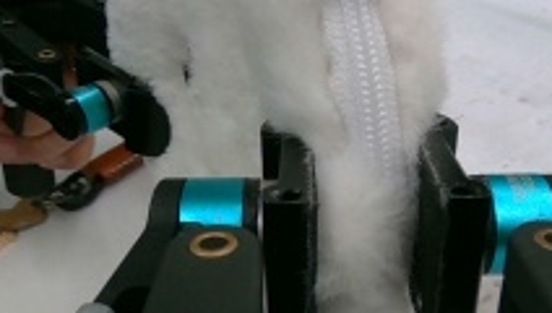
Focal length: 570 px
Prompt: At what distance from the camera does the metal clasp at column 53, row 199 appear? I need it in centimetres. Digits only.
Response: 31.2

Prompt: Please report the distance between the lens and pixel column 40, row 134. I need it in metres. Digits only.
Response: 0.263

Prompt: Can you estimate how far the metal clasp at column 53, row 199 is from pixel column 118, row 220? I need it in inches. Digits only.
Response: 1.8

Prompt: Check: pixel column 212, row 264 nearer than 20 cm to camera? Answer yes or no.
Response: Yes

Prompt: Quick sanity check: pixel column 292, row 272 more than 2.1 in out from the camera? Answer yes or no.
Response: Yes

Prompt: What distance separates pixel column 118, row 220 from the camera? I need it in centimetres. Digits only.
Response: 29.2

